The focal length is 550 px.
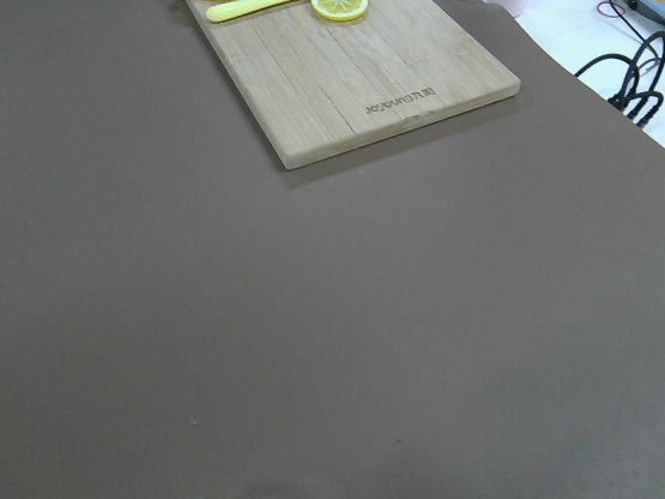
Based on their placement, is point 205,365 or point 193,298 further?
point 193,298

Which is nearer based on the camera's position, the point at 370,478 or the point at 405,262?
the point at 370,478

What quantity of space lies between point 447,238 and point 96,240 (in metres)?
0.263

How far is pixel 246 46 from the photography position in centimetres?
53.7

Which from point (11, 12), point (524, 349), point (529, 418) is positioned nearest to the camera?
point (529, 418)

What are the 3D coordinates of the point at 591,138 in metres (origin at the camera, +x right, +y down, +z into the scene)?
(0.231, -0.099, 0.488)

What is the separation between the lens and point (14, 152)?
0.470m

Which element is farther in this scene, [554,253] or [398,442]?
[554,253]

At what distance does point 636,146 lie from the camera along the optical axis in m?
0.483

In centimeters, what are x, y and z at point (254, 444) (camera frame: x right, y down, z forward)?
(-4.6, 11.4, 32.9)

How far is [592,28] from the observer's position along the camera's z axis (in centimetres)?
77.4

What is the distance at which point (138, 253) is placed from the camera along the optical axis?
1.342ft

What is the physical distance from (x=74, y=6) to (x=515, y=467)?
24.44 inches

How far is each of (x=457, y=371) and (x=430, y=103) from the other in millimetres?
246

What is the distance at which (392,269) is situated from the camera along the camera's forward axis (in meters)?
0.403

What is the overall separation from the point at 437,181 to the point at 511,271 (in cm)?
10.0

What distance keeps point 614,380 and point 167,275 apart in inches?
12.16

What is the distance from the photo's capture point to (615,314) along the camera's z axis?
1.253ft

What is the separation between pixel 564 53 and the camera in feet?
2.428

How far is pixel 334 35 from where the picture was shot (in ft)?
1.804

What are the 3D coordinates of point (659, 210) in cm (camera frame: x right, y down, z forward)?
(26.3, -3.1, 44.0)

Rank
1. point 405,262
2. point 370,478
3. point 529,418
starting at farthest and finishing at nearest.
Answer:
point 405,262
point 529,418
point 370,478

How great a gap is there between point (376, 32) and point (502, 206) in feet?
0.767
